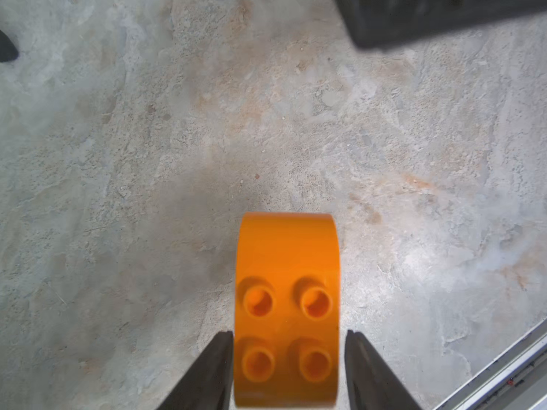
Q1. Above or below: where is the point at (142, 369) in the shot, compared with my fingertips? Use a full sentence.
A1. The point at (142, 369) appears below the fingertips in the shot.

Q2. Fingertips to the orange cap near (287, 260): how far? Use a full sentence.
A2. The straight-line distance between the gripper tips and the orange cap near (287, 260) is 1.6 inches.

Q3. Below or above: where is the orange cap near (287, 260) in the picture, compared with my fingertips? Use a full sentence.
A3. In the picture, the orange cap near (287, 260) is above the fingertips.

